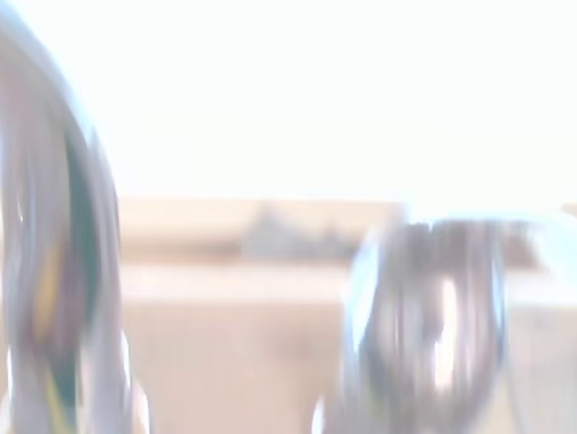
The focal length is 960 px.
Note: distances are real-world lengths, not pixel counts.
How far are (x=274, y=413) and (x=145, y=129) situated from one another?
0.271 metres

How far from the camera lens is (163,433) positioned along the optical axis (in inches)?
14.44

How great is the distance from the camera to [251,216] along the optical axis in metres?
0.580

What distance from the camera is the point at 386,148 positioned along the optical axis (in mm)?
612

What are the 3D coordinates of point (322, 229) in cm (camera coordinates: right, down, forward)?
(2.0, 0.7, 58.2)

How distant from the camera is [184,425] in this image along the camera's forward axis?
1.212ft

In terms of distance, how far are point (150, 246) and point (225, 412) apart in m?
0.204

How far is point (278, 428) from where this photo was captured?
37.4cm

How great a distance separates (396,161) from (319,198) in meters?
0.057

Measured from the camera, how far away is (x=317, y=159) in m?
0.602

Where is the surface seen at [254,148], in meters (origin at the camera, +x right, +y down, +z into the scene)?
(-0.021, -0.043, 0.600)

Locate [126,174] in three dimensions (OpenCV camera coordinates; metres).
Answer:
(-0.099, -0.026, 0.585)

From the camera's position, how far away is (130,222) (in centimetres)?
56.9

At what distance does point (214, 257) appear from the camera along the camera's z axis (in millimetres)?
564

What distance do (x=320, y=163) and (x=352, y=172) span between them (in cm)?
2.1

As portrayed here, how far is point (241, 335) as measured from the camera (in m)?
0.394
